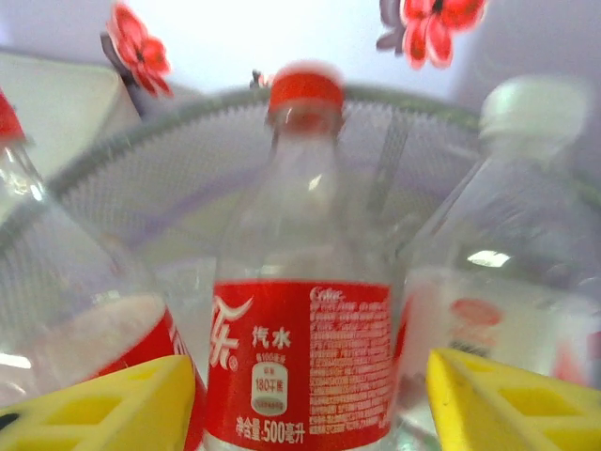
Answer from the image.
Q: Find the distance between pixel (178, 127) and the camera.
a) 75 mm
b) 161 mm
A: b
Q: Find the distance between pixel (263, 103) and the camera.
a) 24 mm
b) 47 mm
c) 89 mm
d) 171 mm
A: d
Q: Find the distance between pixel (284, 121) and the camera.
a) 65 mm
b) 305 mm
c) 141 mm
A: c
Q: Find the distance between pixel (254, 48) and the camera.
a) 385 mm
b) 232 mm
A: a
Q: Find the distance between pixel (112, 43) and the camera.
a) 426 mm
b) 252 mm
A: a
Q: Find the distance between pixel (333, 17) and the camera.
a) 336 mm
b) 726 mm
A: a
